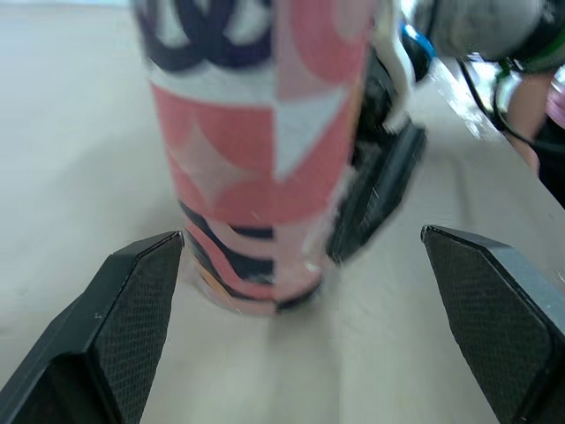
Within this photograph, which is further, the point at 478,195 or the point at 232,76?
the point at 478,195

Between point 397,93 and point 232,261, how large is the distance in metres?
0.111

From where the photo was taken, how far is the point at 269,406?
109 mm

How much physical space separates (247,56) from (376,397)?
0.352 ft

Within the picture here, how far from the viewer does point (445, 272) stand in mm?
89

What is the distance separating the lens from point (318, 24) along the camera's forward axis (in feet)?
0.236

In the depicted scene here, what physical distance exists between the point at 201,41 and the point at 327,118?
0.112 ft

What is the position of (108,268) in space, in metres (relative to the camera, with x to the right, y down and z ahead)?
(-0.037, 0.012, 0.073)

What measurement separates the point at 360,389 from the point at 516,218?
0.442ft

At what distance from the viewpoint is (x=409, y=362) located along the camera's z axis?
0.392ft

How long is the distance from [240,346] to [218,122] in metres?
0.081

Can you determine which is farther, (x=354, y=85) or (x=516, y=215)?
(x=516, y=215)

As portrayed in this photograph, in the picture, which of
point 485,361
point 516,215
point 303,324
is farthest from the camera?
point 516,215

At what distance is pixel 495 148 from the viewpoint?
0.795 ft

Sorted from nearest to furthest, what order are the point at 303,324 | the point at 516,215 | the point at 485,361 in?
1. the point at 485,361
2. the point at 303,324
3. the point at 516,215

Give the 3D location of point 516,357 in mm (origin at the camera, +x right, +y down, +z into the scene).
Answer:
(43, 27, 63)

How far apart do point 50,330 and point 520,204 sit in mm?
223

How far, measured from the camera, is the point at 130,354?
65mm

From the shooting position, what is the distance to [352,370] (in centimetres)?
11.8

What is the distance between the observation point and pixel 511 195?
20.0cm

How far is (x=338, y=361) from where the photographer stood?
0.396ft

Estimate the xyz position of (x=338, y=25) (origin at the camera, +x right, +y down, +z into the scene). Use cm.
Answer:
(1.2, -4.1, 7.5)

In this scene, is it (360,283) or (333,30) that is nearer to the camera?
(333,30)
